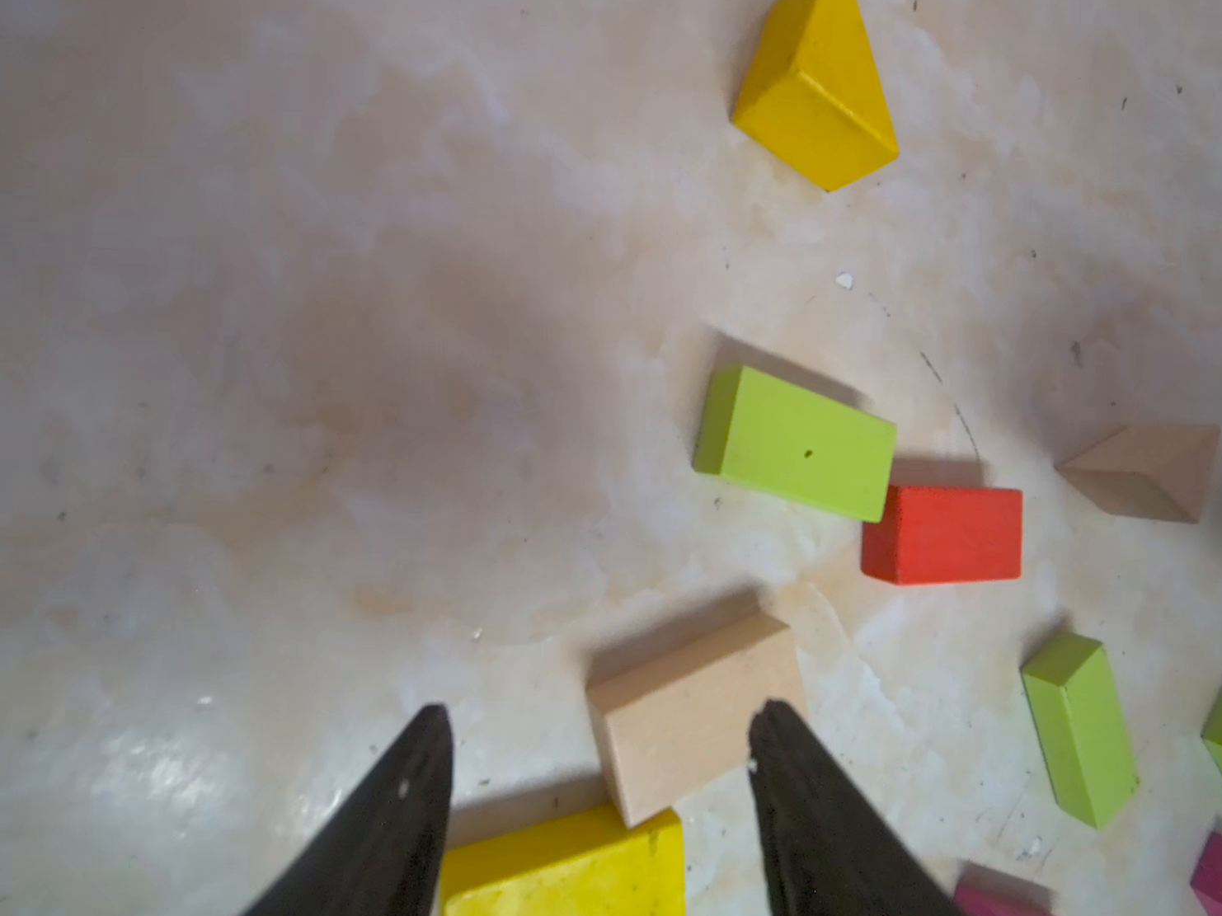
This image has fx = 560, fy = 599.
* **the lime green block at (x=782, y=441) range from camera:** 157 millimetres.
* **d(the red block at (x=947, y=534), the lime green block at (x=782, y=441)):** 72 millimetres.
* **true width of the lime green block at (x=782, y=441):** 30 millimetres.
